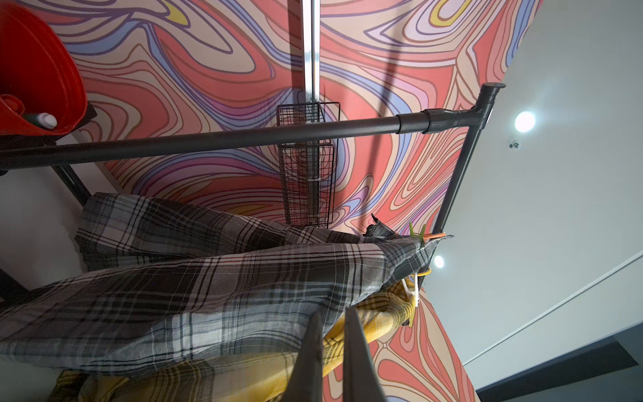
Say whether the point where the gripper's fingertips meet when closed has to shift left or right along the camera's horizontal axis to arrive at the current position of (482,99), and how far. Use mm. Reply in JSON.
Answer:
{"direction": "right", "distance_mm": 235}

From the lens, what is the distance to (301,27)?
0.388m

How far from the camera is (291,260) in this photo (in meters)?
0.279

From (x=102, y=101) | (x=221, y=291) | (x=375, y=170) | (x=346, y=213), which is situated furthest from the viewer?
(x=346, y=213)

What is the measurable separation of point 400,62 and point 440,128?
0.802 feet

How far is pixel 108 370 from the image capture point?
0.692ft

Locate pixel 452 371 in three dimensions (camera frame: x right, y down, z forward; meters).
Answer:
(0.467, 0.583, 0.805)

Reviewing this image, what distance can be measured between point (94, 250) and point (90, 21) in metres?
0.337

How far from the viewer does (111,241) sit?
363 millimetres

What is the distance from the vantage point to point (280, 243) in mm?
364

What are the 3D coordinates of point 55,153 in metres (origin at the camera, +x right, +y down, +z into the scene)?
(-0.318, -0.050, 0.267)

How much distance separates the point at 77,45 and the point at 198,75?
0.174 meters

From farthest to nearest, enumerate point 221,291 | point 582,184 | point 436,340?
1. point 582,184
2. point 436,340
3. point 221,291

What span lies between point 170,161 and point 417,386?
998 mm

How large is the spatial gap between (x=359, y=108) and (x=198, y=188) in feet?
1.493

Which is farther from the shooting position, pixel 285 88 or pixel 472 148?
pixel 285 88

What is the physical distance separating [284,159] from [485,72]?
0.536 metres

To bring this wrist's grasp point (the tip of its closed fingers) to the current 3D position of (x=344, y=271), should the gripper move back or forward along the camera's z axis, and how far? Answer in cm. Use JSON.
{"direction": "forward", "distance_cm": 16.5}

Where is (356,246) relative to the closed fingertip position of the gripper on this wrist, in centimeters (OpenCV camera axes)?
(4.5, 0.9, 20.2)

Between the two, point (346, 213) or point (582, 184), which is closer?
point (346, 213)

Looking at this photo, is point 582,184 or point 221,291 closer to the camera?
point 221,291

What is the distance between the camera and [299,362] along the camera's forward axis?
0.068 meters

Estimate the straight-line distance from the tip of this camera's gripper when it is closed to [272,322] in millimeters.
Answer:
195

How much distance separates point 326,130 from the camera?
1.009 feet

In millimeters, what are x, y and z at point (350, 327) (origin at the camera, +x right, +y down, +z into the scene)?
(10, 44, 82)

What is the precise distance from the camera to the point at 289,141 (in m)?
0.304

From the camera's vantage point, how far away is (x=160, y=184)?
560mm
